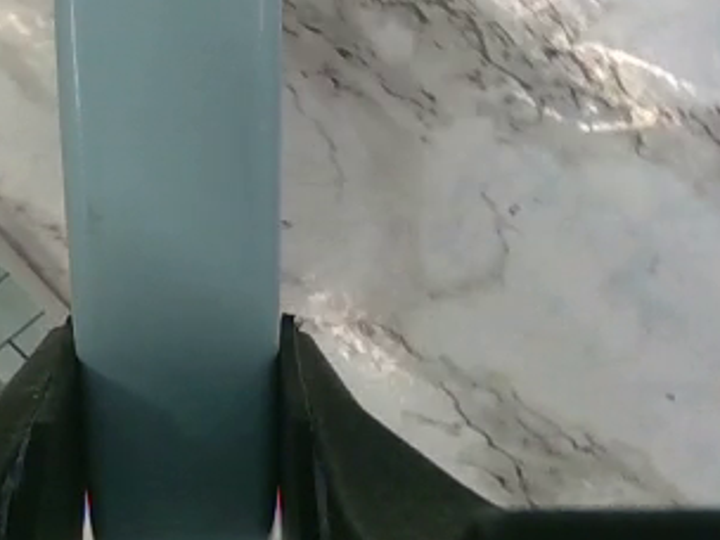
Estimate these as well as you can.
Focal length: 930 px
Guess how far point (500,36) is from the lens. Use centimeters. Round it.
21 centimeters
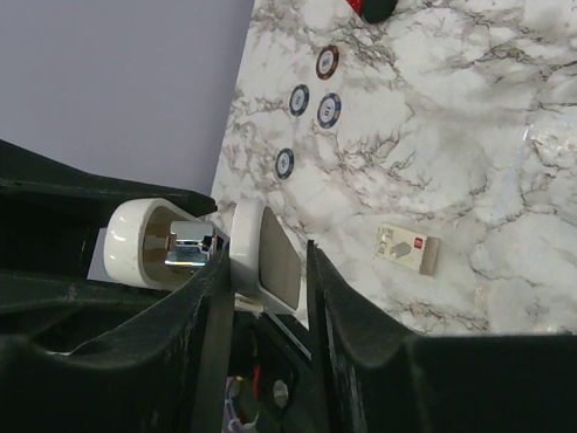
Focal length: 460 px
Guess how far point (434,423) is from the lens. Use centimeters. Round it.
3 centimeters
